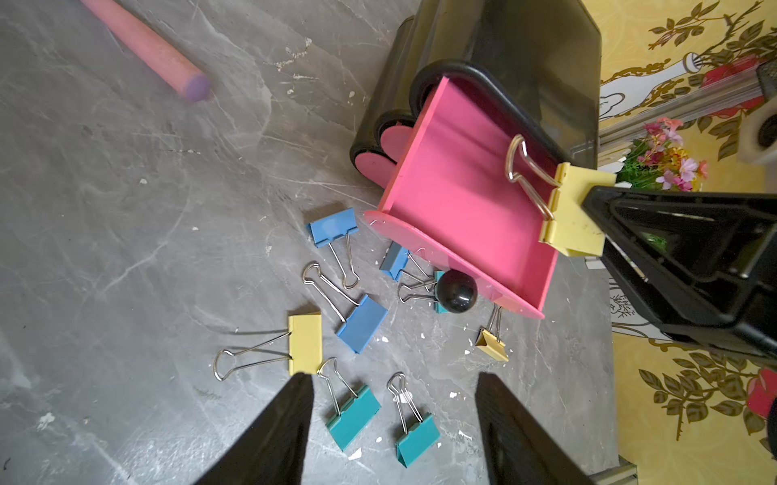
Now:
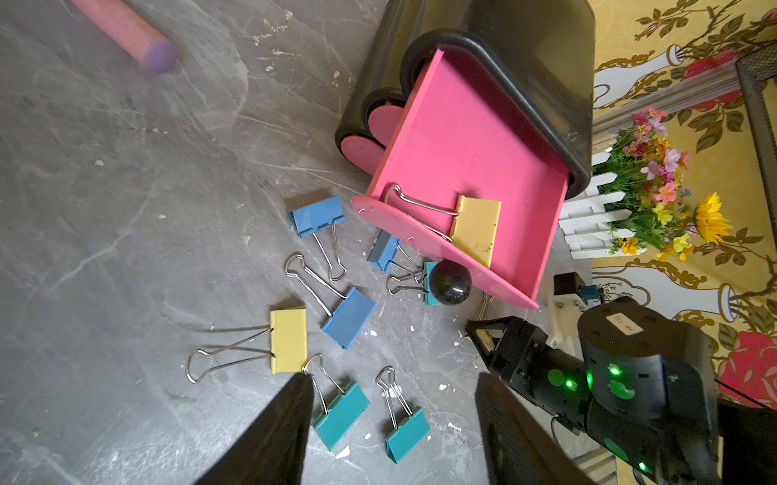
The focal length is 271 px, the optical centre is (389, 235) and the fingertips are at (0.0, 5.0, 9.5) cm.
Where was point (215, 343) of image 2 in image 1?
[239, 345]
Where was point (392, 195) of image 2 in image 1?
[401, 209]
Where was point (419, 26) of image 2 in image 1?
[426, 55]
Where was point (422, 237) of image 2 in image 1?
[430, 248]
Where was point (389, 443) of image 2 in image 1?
[399, 448]
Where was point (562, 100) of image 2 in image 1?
[567, 116]
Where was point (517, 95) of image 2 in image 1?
[520, 116]
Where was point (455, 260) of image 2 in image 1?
[461, 270]
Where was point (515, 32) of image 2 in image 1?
[517, 57]
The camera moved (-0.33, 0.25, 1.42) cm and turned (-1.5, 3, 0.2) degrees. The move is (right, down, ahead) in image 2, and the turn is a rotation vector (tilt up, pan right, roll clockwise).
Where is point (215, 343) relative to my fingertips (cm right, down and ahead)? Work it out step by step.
Match in image 1: (239, 345)
Lens distortion: small
Without the rotation = (239, 345) rotated by (1.5, -3, -0.2) degrees = (222, 341)
Parallax in x = 222 - 215 = 7 px, too small to triangulate
Depth by eye ~ 22.0 cm
Right of the camera ~ -14.2 cm
Down from the camera ~ 8.2 cm
Offset = (right, down, depth) - fingertips = (-14.2, 8.2, 22.0) - (0.0, 5.0, 9.5) = (-14.2, 3.2, 12.5) cm
Between the fingers? no
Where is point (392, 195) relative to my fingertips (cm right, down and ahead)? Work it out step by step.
Match in image 1: (401, 209)
Lens distortion: small
Without the rotation = (401, 209) rotated by (1.5, -3, -0.2) degrees = (387, 202)
Parallax in y = 202 - 195 = 7 px, too small to triangulate
Depth by eye ~ 19.3 cm
Right of the camera = (x - centre x) * depth / focal length = (392 - 389) * 19.3 / 271 = 0.2 cm
Down from the camera = (y - centre y) * depth / focal length = (195 - 235) * 19.3 / 271 = -2.8 cm
Offset = (right, down, depth) - fingertips = (0.2, -2.8, 19.3) - (0.0, 5.0, 9.5) = (0.2, -7.8, 9.8) cm
Between the fingers? no
